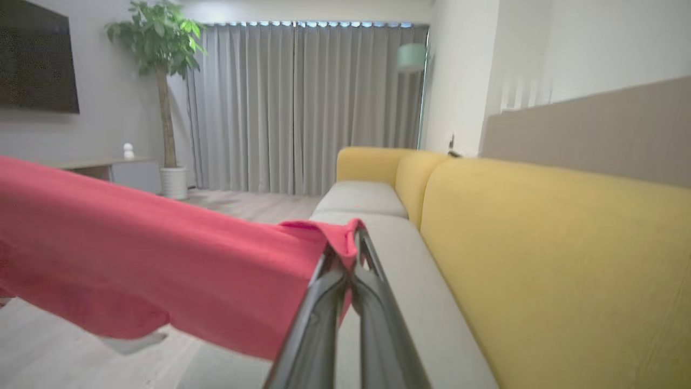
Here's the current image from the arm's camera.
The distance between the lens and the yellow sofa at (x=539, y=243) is 0.44 m.
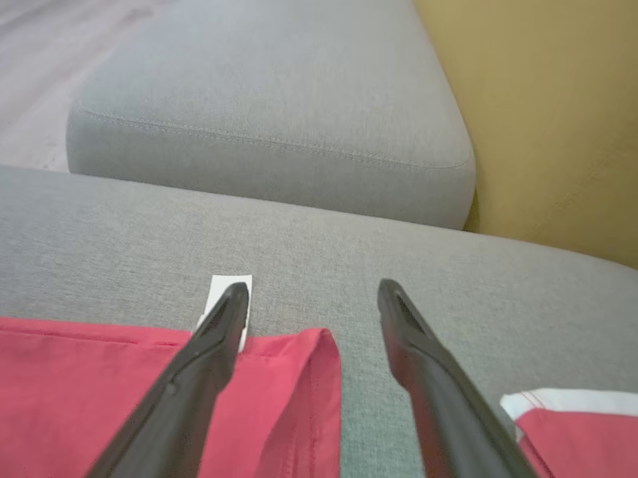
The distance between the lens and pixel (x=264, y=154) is 0.40 m.
